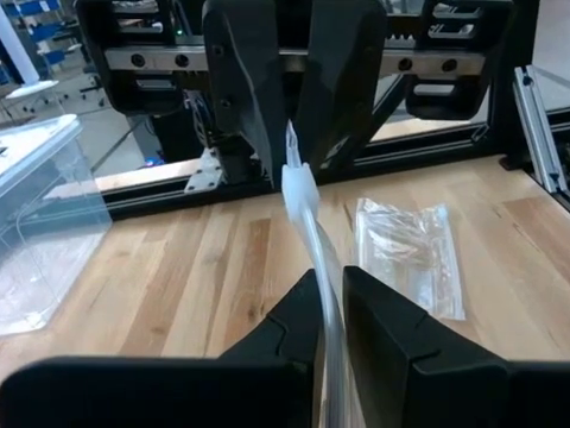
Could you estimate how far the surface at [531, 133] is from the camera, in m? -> 0.440 m
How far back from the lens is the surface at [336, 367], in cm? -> 8.5 cm
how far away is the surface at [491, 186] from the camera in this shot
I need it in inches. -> 17.9 in
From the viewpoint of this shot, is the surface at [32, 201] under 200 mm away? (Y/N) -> N
